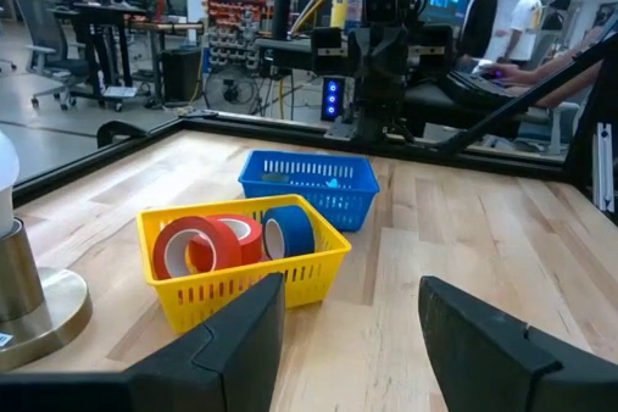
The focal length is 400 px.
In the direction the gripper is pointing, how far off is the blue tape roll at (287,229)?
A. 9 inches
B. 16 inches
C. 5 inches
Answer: A
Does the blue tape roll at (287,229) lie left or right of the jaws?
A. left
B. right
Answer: A
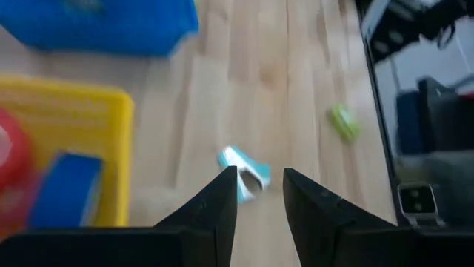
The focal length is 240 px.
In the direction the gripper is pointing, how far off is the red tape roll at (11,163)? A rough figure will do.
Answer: 1 inch
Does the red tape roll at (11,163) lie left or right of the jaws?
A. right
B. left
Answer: B
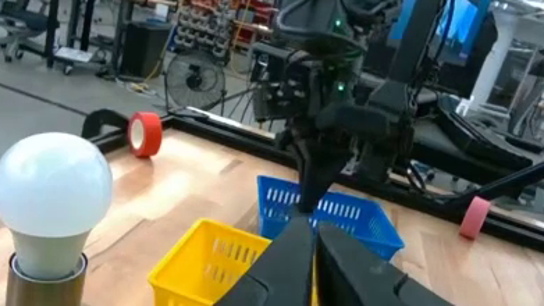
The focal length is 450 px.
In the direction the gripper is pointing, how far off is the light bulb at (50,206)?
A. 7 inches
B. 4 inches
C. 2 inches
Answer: B
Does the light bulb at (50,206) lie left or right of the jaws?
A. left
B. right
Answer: A
